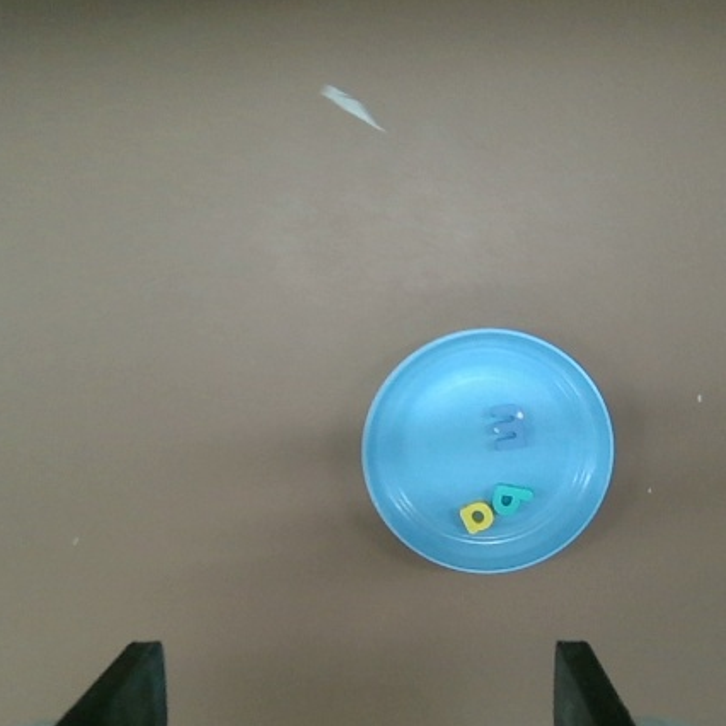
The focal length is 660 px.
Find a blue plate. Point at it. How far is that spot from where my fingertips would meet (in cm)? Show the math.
Where the fingertips would meet: pixel (362, 656), depth ≈ 16.4 cm
Blue plate: pixel (488, 420), depth ≈ 53.5 cm
Forward = object depth - fingertip depth = 53.5 - 16.4 = 37.1 cm
Right of the fingertips ≈ 7.8 cm
Down from the fingertips ≈ -5.1 cm
Straight-line distance = √(forward² + right² + down²) = √(37.1² + 7.8² + (-5.1)²) = 38.3 cm
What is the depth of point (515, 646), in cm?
56.8
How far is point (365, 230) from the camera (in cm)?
52.3
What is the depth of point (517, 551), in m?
0.54
